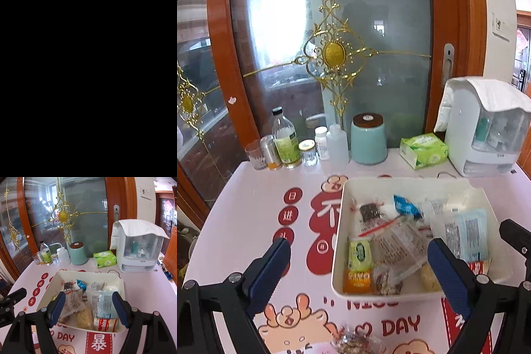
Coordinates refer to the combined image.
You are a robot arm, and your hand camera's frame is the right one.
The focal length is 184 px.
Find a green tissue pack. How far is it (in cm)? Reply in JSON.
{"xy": [424, 151], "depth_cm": 48.6}
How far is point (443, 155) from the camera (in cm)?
50.8
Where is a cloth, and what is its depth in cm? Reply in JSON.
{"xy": [493, 93], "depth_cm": 30.0}
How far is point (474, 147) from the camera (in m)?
0.40
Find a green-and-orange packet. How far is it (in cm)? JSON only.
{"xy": [359, 264], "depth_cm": 30.0}
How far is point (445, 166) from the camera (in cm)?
52.0
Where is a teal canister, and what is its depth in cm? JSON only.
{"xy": [369, 139], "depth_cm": 48.1}
